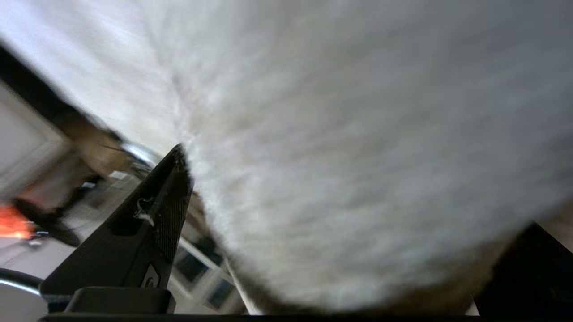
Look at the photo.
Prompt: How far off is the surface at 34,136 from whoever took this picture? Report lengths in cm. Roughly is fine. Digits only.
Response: 110

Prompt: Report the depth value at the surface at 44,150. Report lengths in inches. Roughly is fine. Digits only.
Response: 45

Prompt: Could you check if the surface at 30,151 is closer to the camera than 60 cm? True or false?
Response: false

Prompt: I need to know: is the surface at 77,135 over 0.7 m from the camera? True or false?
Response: true

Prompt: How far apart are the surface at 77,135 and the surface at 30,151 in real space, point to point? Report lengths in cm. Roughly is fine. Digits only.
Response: 21

